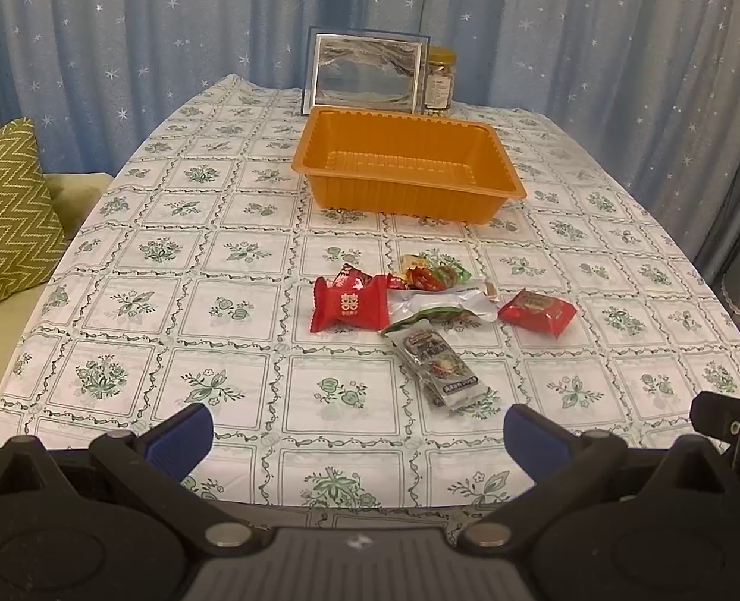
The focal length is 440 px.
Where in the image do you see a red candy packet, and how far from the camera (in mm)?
[349,305], 369 mm

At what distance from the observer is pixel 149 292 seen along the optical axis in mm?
391

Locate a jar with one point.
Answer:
(440, 82)

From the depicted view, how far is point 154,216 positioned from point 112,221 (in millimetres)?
56

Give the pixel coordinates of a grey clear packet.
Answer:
(440, 367)

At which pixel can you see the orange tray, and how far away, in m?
[407,201], 0.506 m

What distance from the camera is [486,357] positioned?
37.3 centimetres

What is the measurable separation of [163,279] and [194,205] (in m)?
0.145

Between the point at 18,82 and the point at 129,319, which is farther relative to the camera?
the point at 18,82

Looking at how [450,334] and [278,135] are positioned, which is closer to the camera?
[450,334]

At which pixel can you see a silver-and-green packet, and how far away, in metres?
(446, 308), 0.384 metres

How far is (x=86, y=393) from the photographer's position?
29.8cm

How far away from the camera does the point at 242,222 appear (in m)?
0.493

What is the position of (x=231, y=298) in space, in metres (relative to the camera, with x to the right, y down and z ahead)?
(-0.129, -0.002, 0.398)

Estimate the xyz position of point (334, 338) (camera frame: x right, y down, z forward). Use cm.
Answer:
(-3.0, 3.2, 37.4)

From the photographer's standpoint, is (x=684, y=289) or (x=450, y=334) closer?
(x=450, y=334)

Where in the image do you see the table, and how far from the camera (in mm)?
[229, 305], 391 mm

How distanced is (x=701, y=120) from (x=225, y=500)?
1.540m

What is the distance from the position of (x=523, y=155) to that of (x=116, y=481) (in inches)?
30.52

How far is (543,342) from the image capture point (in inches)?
15.41

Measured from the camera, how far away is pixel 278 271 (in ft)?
1.415

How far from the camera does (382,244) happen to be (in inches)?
18.96

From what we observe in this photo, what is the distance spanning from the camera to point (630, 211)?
2.029ft
